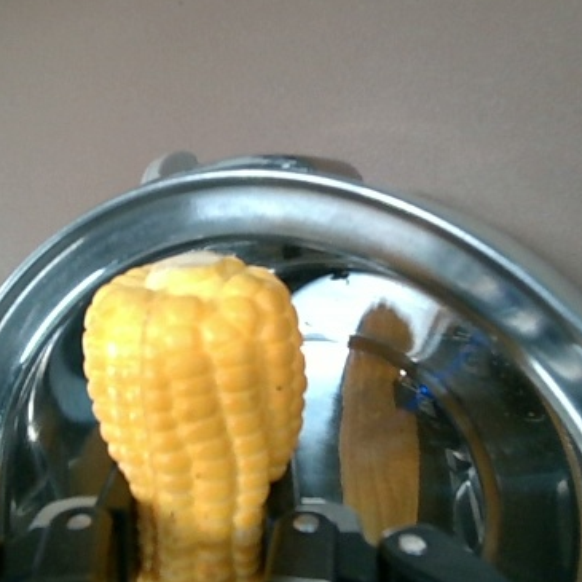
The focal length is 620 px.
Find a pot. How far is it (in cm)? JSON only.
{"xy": [408, 235], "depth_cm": 15.8}
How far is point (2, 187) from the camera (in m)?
0.395
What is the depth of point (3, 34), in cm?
39.9
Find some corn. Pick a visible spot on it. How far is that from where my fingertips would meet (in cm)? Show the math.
Where the fingertips would meet: pixel (212, 477), depth ≈ 16.4 cm
Corn: pixel (196, 426), depth ≈ 11.9 cm
Ahead = object depth - fingertip depth = 11.9 - 16.4 = -4.5 cm
Right of the fingertips ≈ 0.0 cm
Down from the fingertips ≈ -2.6 cm
Straight-line distance = √(ahead² + right² + down²) = √((-4.5)² + 0.0² + (-2.6)²) = 5.2 cm
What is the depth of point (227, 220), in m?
0.182
